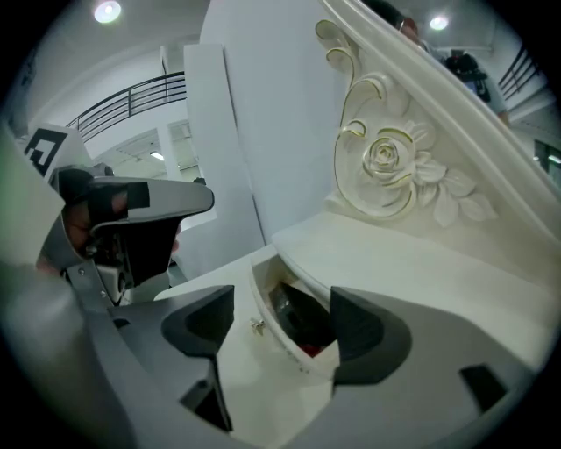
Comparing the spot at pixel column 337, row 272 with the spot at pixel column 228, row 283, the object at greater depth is the spot at pixel column 228, row 283.
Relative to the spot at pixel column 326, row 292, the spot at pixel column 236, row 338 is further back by 1.1in.
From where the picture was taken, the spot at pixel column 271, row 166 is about 18.6in away.
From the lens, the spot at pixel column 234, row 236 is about 30.6in away.
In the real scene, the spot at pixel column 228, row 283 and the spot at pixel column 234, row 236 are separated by 22.5in, point to point.
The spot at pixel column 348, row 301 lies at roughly 2.5in from the camera.
